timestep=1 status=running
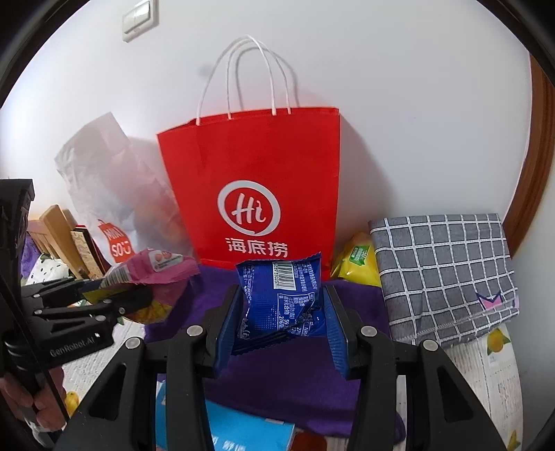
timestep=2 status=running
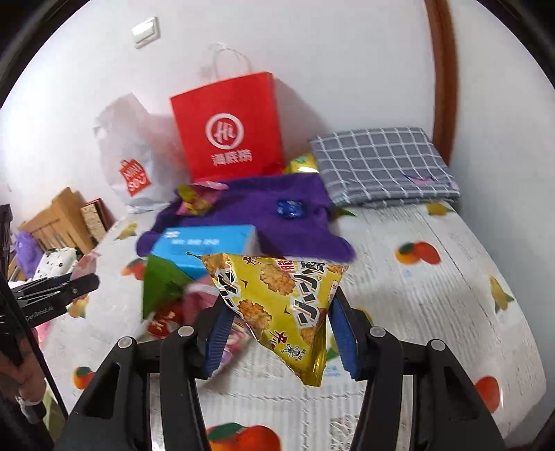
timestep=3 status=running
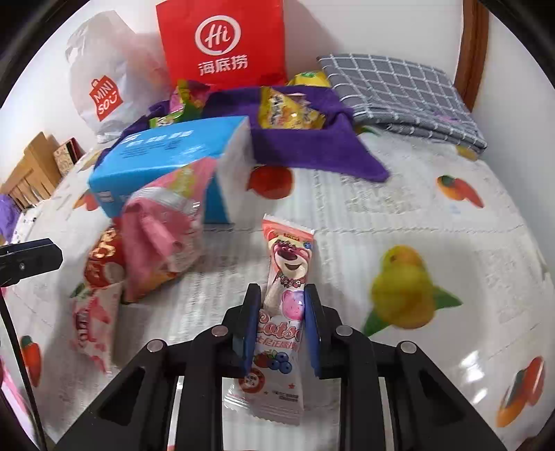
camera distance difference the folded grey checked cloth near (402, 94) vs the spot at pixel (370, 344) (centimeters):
22.5
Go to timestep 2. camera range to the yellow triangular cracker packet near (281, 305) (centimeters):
9.3
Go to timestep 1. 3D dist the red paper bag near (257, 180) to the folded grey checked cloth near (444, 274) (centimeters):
33.2
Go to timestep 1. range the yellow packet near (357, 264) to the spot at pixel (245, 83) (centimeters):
33.4
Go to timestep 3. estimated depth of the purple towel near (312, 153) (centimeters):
19.6
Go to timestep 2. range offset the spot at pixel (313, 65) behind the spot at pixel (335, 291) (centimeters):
29.5
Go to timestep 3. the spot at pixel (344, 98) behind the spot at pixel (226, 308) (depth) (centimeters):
14.4
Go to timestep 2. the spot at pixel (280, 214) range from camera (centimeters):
38.5
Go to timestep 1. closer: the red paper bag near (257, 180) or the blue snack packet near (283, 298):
blue snack packet
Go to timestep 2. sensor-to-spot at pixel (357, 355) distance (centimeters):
6.4
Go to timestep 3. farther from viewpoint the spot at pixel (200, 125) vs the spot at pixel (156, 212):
spot at pixel (200, 125)
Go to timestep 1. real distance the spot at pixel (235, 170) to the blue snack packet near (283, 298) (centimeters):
18.0
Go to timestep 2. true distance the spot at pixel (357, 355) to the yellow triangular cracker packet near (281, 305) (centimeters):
4.1
